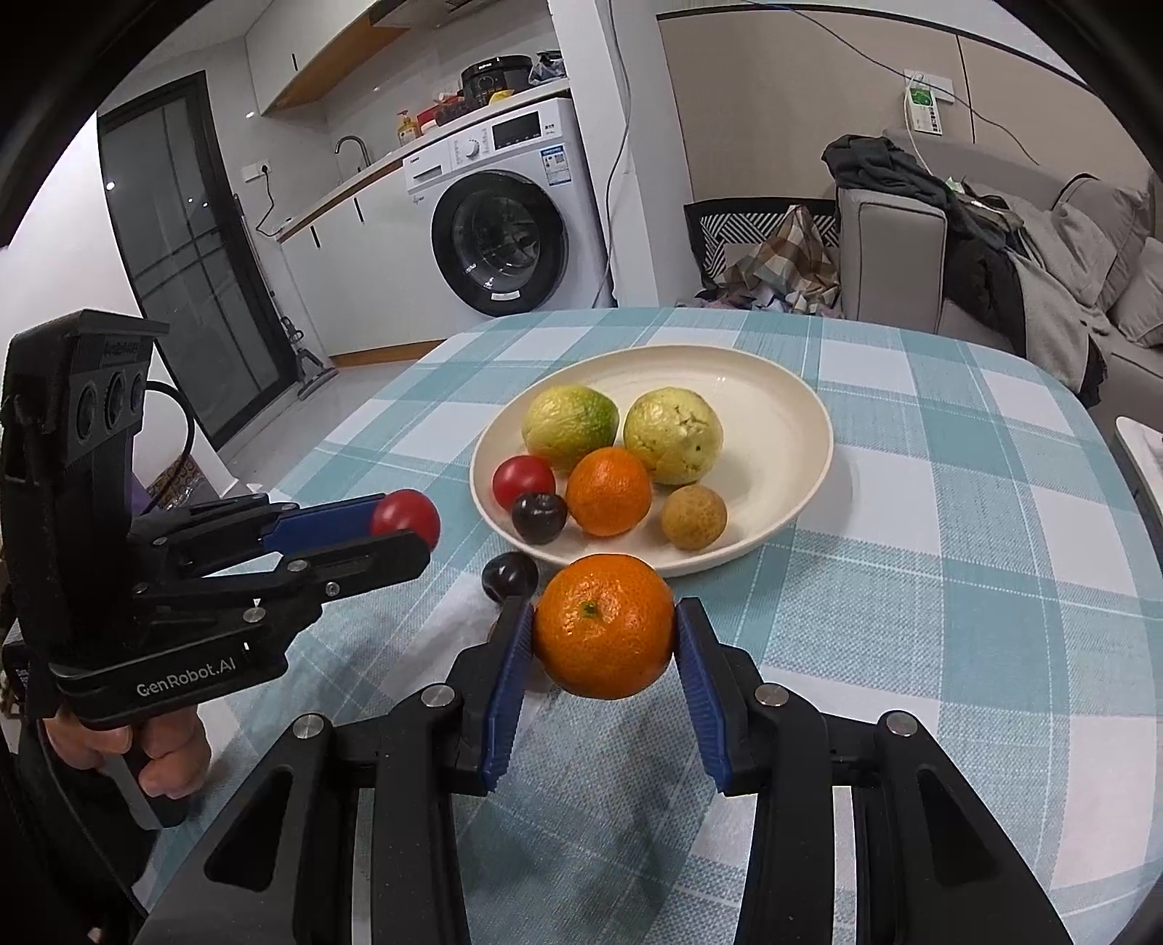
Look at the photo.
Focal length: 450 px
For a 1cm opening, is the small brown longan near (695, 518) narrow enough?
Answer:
No
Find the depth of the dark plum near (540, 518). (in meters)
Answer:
0.201
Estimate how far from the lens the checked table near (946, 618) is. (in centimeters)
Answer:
14.2
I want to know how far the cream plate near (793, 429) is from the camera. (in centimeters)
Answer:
23.3
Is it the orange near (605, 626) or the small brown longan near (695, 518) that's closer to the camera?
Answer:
orange
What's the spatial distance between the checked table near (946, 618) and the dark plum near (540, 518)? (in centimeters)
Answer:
18.7
